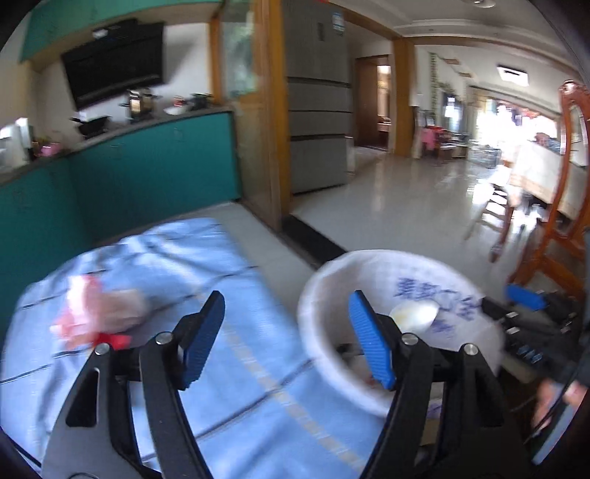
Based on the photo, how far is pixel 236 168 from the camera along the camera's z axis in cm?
169.5

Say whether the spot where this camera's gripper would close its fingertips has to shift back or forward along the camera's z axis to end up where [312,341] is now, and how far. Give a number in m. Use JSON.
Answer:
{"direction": "forward", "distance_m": 0.073}

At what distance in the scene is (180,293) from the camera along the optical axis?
0.881 ft

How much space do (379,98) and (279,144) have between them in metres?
4.498

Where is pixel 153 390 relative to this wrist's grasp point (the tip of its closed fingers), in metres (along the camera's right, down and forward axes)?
(-0.037, 0.008, -0.086)

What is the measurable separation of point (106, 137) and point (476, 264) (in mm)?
2499

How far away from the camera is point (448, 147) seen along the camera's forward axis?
126.27 inches

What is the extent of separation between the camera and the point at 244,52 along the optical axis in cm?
106.7

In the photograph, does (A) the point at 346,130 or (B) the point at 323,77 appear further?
(A) the point at 346,130

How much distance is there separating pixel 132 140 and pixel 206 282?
149.0 centimetres

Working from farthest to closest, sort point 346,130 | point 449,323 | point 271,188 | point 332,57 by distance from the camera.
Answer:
point 346,130 → point 332,57 → point 271,188 → point 449,323

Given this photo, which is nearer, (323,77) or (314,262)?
(314,262)

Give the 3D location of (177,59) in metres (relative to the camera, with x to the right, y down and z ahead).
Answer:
(-0.989, -1.615, 1.406)

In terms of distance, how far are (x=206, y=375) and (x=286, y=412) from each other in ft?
0.267

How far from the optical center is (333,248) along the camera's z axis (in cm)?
120.1

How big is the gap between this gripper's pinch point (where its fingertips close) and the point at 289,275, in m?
0.922

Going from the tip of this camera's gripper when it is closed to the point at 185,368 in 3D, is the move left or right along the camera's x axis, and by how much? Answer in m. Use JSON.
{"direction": "left", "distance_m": 0.033}

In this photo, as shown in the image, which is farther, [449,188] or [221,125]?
[449,188]

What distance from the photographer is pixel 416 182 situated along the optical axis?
89.31 inches

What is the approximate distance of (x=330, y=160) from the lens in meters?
1.901

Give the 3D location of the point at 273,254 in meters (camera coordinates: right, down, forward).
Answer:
(-0.067, 0.089, 1.197)

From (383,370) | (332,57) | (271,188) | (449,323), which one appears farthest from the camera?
(332,57)

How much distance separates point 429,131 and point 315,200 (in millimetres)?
2888

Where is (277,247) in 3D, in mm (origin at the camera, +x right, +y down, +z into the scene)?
(-48, 56, 1249)

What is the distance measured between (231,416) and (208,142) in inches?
65.85

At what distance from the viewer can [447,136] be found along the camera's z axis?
3152mm

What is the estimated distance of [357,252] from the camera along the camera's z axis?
0.341 metres
